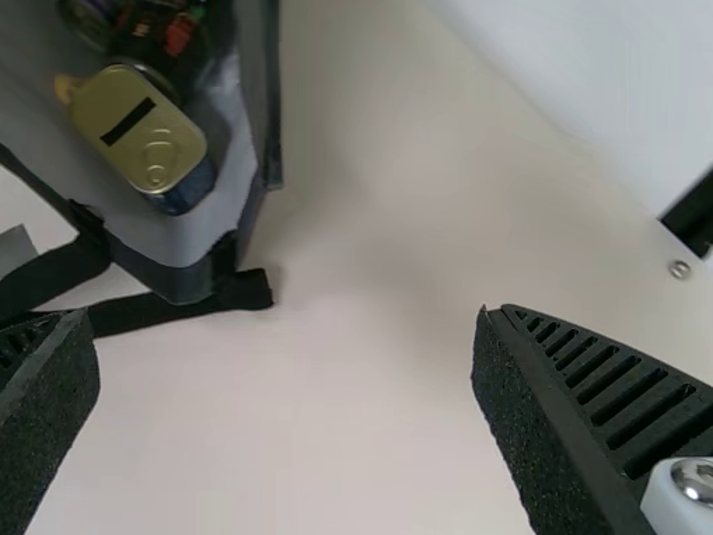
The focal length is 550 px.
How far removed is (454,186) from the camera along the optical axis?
16.04 inches

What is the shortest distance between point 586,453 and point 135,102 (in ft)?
1.199

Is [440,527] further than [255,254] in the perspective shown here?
No

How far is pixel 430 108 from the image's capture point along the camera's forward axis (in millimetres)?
437

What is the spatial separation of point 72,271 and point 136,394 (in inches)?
3.41

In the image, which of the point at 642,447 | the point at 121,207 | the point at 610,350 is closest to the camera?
the point at 642,447

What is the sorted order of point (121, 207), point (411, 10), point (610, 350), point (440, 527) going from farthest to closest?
point (411, 10) → point (121, 207) → point (440, 527) → point (610, 350)

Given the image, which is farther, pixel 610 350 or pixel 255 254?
pixel 255 254

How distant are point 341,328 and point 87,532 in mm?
191

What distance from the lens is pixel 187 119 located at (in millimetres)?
361

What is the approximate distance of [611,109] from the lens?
38.9cm

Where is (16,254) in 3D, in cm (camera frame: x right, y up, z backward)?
(-23.8, 0.9, -36.9)

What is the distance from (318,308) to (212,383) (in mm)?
83

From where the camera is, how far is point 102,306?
35.3cm

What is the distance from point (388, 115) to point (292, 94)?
0.078m

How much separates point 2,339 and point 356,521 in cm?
25.8

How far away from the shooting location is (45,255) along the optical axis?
29.9 cm

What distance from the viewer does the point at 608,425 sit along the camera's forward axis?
3.11 inches

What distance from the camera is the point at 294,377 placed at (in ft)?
1.121

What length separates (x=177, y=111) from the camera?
14.27 inches

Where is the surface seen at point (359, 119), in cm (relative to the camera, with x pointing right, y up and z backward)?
(0.2, 11.4, -43.0)

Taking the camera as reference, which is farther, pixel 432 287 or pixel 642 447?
pixel 432 287

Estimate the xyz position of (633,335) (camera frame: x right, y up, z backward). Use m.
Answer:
(0.179, -0.044, -0.364)
